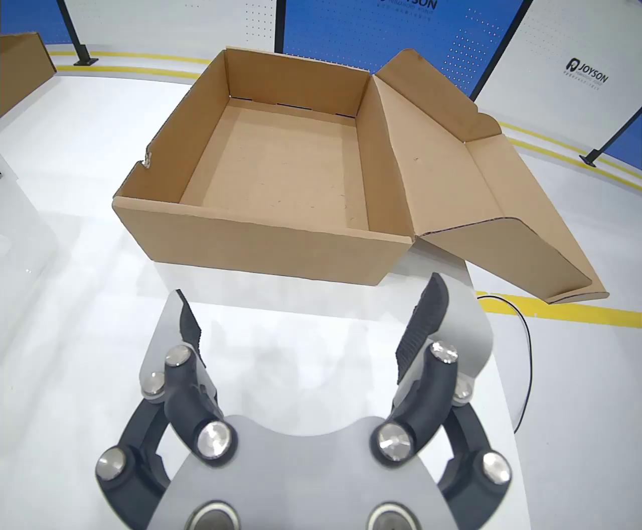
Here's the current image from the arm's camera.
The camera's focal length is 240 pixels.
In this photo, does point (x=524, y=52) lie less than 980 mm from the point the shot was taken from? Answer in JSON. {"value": false}
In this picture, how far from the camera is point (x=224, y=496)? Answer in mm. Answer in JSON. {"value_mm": 47}
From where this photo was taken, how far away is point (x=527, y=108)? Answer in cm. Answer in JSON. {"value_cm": 175.8}
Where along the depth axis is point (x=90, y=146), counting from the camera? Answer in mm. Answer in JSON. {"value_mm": 283}
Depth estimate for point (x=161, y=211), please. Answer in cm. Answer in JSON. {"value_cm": 16.2}
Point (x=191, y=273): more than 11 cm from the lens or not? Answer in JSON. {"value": true}
